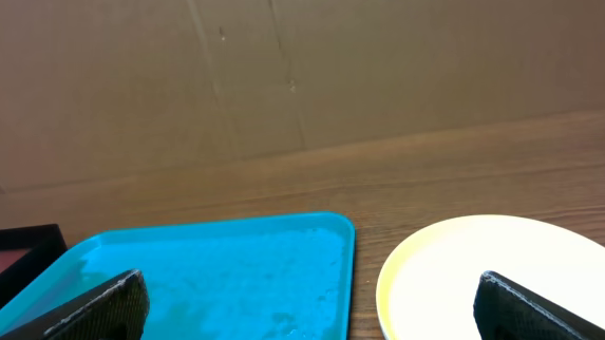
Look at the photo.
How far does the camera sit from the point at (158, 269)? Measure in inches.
It's 16.7 in away.
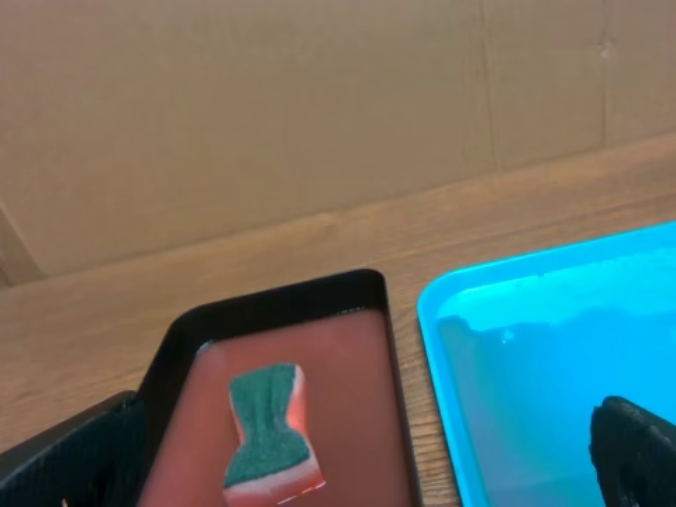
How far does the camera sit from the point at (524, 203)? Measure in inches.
It's 20.0 in away.
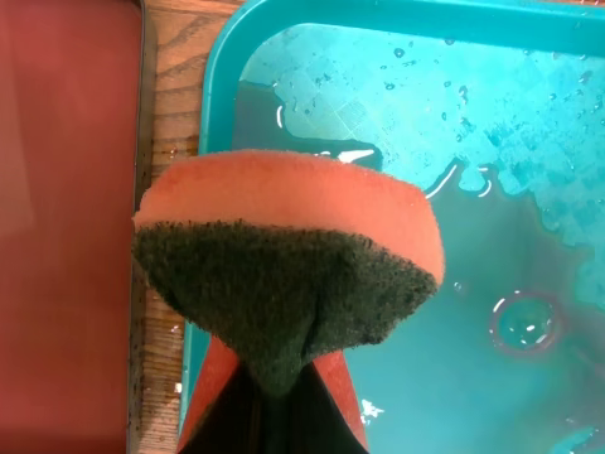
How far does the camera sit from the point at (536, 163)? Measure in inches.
It's 8.3 in away.
